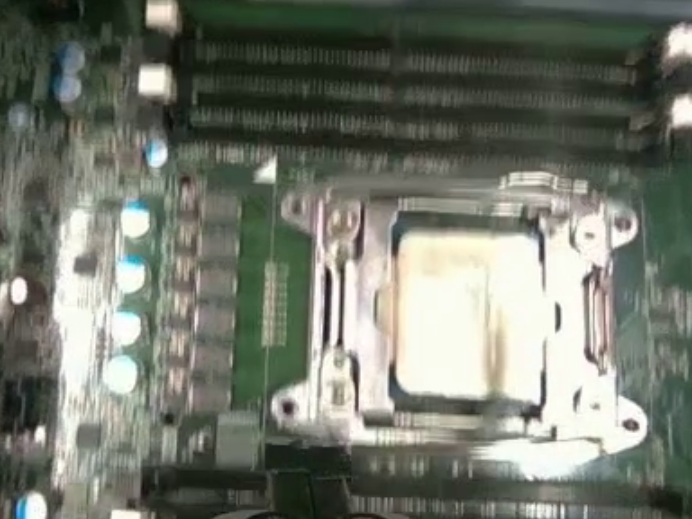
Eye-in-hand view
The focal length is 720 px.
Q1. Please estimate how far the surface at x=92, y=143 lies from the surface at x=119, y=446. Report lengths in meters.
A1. 0.087 metres

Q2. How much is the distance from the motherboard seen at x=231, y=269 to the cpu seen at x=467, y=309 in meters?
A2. 0.066 metres

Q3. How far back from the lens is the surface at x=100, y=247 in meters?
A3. 0.199 metres

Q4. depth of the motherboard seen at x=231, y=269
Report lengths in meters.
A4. 0.198 metres

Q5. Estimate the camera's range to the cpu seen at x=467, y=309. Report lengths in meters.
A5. 0.202 metres

